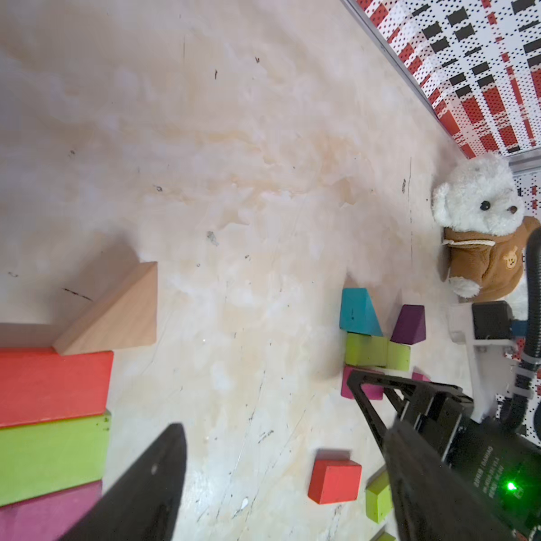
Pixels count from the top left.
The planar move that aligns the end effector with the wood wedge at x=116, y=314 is 8.1 cm to the left and 0.3 cm up.
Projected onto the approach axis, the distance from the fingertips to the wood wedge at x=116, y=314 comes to 5.9 cm.
